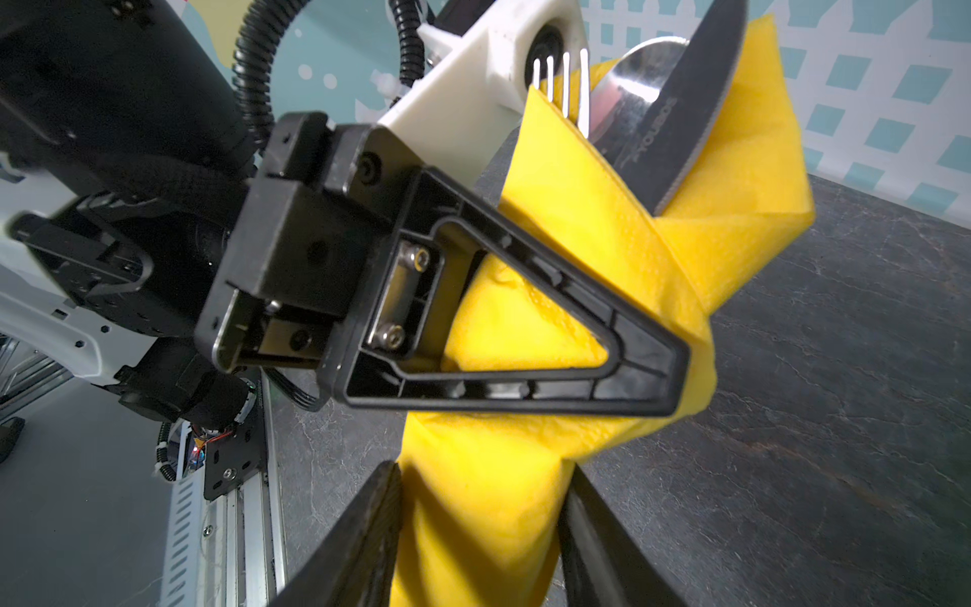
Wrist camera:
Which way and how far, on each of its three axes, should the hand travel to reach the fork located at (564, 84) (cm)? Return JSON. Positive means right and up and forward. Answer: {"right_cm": 2.8, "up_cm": 9.3, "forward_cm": 5.6}
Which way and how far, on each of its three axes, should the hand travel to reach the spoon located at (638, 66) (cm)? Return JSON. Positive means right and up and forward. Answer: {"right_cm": 4.6, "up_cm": 9.7, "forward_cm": 4.7}
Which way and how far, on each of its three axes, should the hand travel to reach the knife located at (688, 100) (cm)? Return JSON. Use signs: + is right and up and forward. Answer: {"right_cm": 5.5, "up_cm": 8.9, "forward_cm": 3.4}
